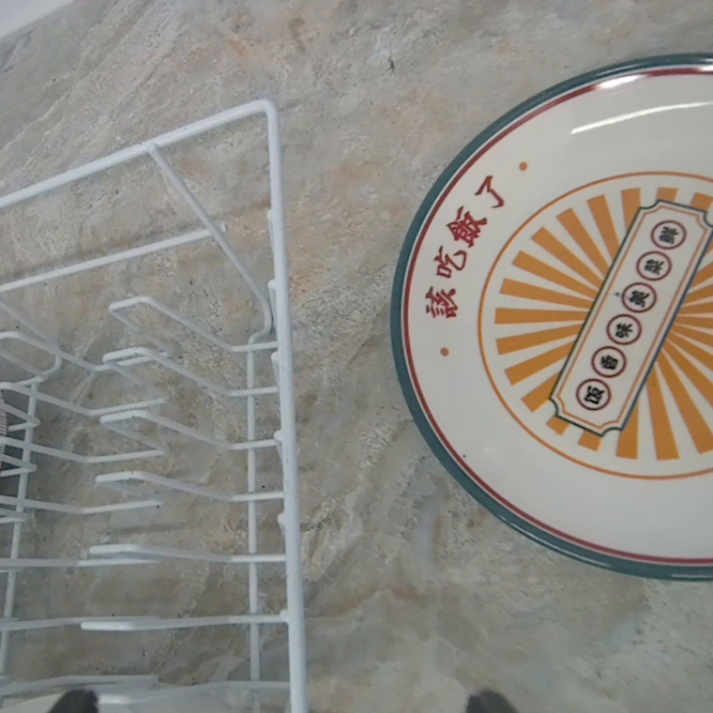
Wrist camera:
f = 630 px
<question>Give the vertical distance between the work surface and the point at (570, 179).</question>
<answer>0.019 m.</answer>
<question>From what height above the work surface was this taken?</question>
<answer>0.293 m.</answer>
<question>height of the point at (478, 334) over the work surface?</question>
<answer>0.019 m.</answer>
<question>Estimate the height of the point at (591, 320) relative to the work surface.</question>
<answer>0.018 m.</answer>
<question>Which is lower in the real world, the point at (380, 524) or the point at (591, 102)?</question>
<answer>The point at (380, 524).</answer>
